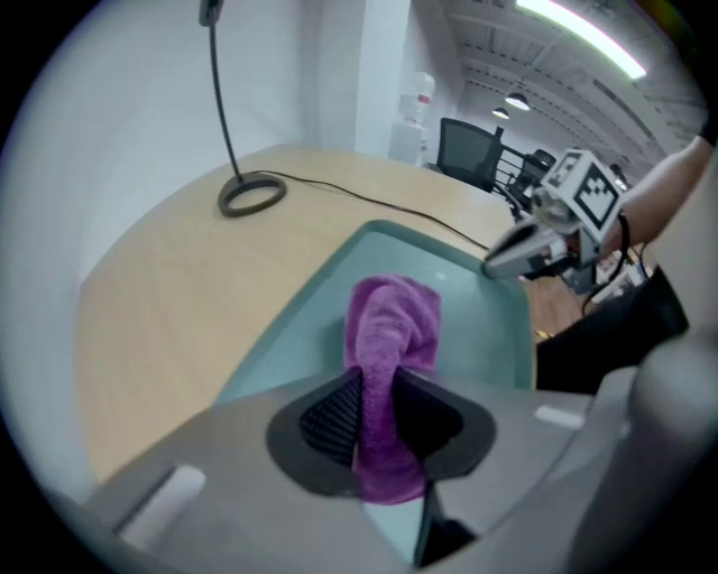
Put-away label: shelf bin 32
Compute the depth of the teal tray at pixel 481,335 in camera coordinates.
15.2 cm
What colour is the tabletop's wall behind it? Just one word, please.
White
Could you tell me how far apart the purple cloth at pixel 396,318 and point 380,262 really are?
9.4 cm
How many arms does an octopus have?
Eight arms
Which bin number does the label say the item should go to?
Bin 32
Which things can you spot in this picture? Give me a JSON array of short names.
["cloth", "tray", "table", "gripper", "office chair", "cable", "ceiling lights", "water dispenser", "stand with a ring base"]
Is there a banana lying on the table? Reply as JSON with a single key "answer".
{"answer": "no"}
